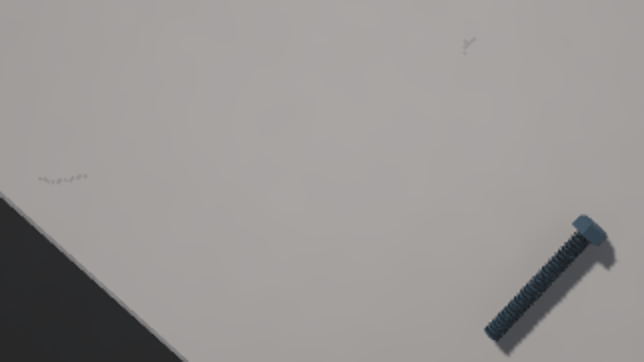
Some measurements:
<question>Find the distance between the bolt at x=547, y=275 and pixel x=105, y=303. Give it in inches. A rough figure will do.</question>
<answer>38 inches.</answer>
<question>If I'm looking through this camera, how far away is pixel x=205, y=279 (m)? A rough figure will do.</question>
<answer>0.12 metres.</answer>
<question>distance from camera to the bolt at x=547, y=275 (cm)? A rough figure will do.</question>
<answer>10 centimetres.</answer>
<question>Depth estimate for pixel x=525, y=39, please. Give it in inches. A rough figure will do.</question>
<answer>4 inches.</answer>
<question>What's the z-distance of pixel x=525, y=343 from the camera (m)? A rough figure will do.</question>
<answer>0.11 metres.</answer>
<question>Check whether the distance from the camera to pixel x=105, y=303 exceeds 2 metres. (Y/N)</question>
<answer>N.</answer>
